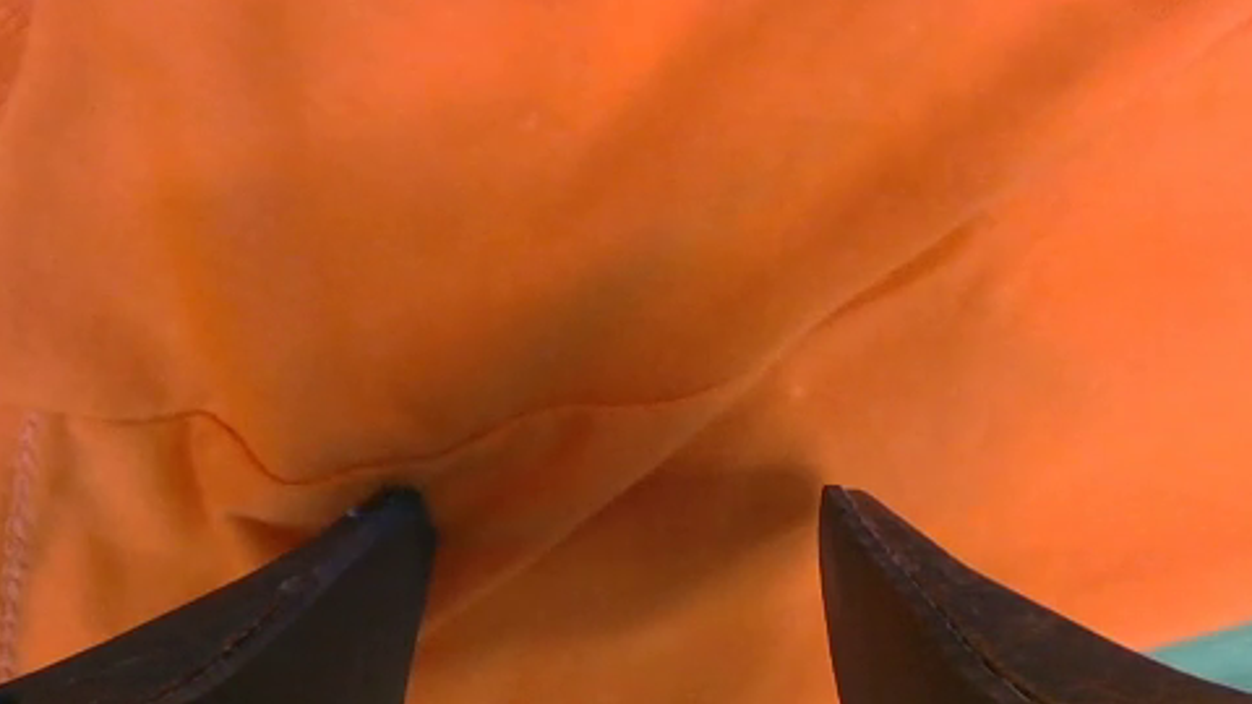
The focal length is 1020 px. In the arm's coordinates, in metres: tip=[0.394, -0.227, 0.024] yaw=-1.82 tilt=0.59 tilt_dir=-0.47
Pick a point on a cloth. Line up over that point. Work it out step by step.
Cloth: pixel (611, 152)
Going straight down, the gripper lands at: (619, 495)
Error right in the image ≈ 0.001 m
Error up in the image ≈ 0.051 m
Image right, in the arm's axes = (cos(yaw), sin(yaw)) = (cos(-1.82), sin(-1.82)) = (-0.247, -0.969)
Image up, in the arm's axes = (-sin(yaw), cos(yaw)) = (0.969, -0.247)
Move = error right × image right + error up × image up = 0.001 × (-0.247, -0.969) + 0.051 × (0.969, -0.247) = (0.049, -0.014) m
Goal = tip + move = (0.394, -0.227) + (0.049, -0.014) = (0.443, -0.241) m
Length of the move = √(0.049² + (-0.014)²) = 0.051 m
Lined up to begin with (within 0.02 m)? 0.051 ≥ 0.02, so no
